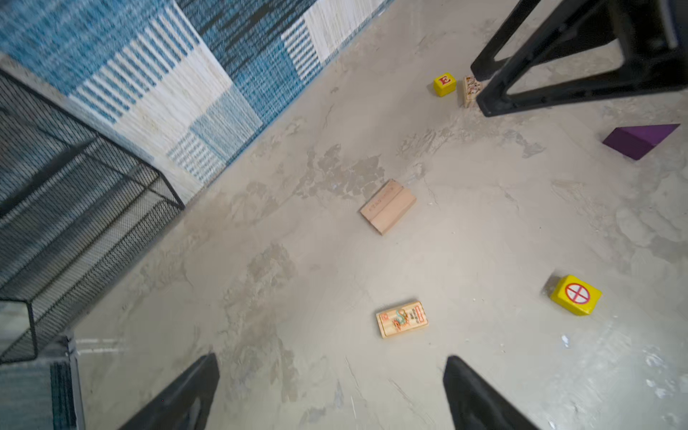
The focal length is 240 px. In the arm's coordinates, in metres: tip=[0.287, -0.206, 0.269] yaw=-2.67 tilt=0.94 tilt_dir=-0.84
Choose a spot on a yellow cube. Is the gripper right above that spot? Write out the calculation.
Yellow cube: pixel (577, 296)
Where the gripper would land: (392, 331)
Offset right in the picture: about 0.200 m
Offset up in the picture: about 0.032 m
Picture right, in the arm's axes = (cos(yaw), sin(yaw)) = (cos(-2.67), sin(-2.67)) = (-0.891, -0.454)
Picture up, in the arm's axes = (-sin(yaw), cos(yaw)) = (0.454, -0.891)
Move = offset right * picture right + offset up * picture up = 0.200 * (-0.891, -0.454) + 0.032 * (0.454, -0.891) = (-0.164, -0.119) m
Goal = tip + move = (0.287, -0.206) + (-0.164, -0.119) = (0.123, -0.325) m
Length of the move = sqrt((-0.164)^2 + (-0.119)^2) = 0.203 m
Lined up (within 0.02 m)? 0.203 >= 0.02, so no
